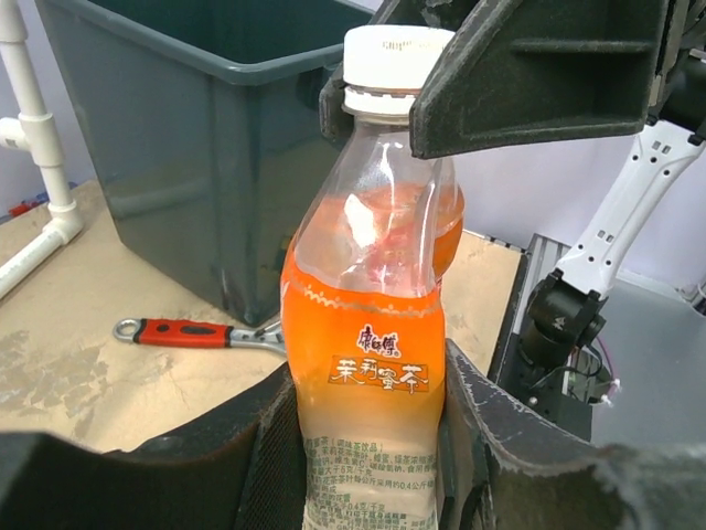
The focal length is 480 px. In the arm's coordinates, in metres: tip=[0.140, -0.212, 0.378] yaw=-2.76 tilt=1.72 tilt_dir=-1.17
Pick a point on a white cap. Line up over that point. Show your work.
White cap: at (391, 52)
Spot straight below the gripper: (381, 345)
Gap right in the picture ≈ -0.009 m (as if seen from straight overhead; perspective puts the point's pixel right of the landing spot)
Gap up in the picture ≈ 0.020 m
Picture right, in the arm's axes = (cos(yaw), sin(yaw)) = (cos(-2.76), sin(-2.76)) = (-0.928, -0.372)
Picture up, in the arm's axes = (-sin(yaw), cos(yaw)) = (0.372, -0.928)
Move = gap right × picture right + gap up × picture up = -0.009 × (-0.928, -0.372) + 0.020 × (0.372, -0.928) = (0.016, -0.015) m
New position = tip + move = (0.140, -0.212) + (0.016, -0.015) = (0.156, -0.227) m
Length of the move = √(0.016² + (-0.015)²) = 0.022 m
Already lined up (within 0.02 m)? 0.022 ≥ 0.02, so no
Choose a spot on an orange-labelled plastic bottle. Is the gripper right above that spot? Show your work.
Orange-labelled plastic bottle: at (374, 243)
Spot straight below the gripper: (381, 345)
Gap right in the picture ≈ -0.007 m
Gap up in the picture ≈ -0.010 m (as if seen from straight overhead; perspective puts the point's pixel above the landing spot)
Picture right, in the arm's axes = (cos(yaw), sin(yaw)) = (cos(-2.76), sin(-2.76)) = (-0.928, -0.372)
Picture up, in the arm's axes = (-sin(yaw), cos(yaw)) = (0.372, -0.928)
Move = gap right × picture right + gap up × picture up = -0.007 × (-0.928, -0.372) + (-0.010) × (0.372, -0.928) = (0.003, 0.012) m
New position = tip + move = (0.140, -0.212) + (0.003, 0.012) = (0.143, -0.200) m
Length of the move = √(0.003² + 0.012²) = 0.012 m
Lined up (within 0.02 m)? 0.012 < 0.02, so yes
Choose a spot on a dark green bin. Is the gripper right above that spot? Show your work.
Dark green bin: at (195, 74)
Spot straight below the gripper: (381, 345)
Gap right in the picture ≈ -0.158 m
Gap up in the picture ≈ 0.295 m
Picture right, in the arm's axes = (cos(yaw), sin(yaw)) = (cos(-2.76), sin(-2.76)) = (-0.928, -0.372)
Picture up, in the arm's axes = (-sin(yaw), cos(yaw)) = (0.372, -0.928)
Move = gap right × picture right + gap up × picture up = -0.158 × (-0.928, -0.372) + 0.295 × (0.372, -0.928) = (0.256, -0.215) m
New position = tip + move = (0.140, -0.212) + (0.256, -0.215) = (0.396, -0.427) m
Length of the move = √(0.256² + (-0.215)²) = 0.334 m
Lined up (within 0.02 m)? 0.334 ≥ 0.02, so no
